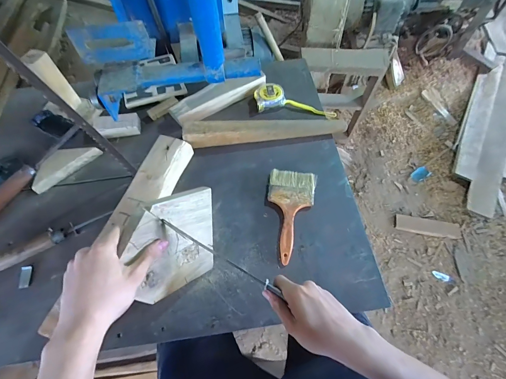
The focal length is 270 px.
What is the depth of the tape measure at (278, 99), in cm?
65.6
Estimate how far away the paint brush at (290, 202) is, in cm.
51.8
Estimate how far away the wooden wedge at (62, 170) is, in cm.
57.2
